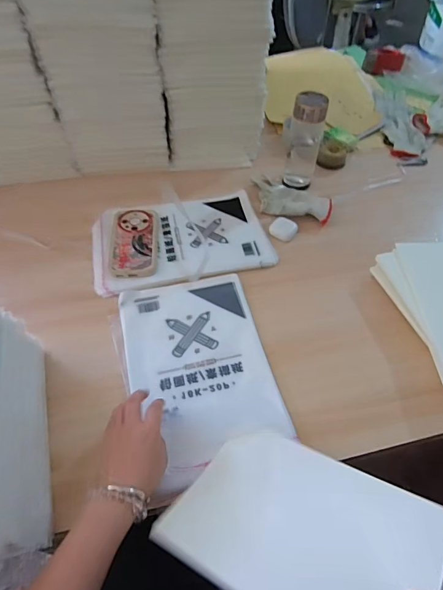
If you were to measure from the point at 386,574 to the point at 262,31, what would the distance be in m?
0.766

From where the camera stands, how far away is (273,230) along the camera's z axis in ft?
2.462

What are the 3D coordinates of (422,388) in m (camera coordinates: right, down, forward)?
(0.301, 0.141, 0.576)

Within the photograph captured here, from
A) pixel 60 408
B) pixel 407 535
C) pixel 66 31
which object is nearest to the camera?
pixel 407 535

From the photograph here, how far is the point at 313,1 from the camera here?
1165 mm

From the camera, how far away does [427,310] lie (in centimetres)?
77.6

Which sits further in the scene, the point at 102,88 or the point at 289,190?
the point at 289,190

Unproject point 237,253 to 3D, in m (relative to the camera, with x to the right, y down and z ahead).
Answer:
(0.030, -0.077, 0.721)

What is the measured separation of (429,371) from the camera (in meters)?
0.591

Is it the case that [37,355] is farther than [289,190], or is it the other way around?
[289,190]

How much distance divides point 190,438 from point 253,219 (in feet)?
1.443

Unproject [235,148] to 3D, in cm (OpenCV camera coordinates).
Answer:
(3.1, -32.6, 87.2)

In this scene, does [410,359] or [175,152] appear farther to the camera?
[175,152]

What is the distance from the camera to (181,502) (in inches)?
17.00

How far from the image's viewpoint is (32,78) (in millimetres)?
664

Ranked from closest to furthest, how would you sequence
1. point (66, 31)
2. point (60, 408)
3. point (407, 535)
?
1. point (407, 535)
2. point (60, 408)
3. point (66, 31)

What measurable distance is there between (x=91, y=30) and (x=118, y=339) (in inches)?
19.02

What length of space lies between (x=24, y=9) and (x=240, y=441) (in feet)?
2.250

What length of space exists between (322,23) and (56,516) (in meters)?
1.439

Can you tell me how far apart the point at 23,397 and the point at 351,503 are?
1.307ft

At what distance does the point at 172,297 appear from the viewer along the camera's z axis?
66.2 cm

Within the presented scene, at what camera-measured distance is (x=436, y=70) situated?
1.033 metres

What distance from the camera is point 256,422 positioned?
0.528m
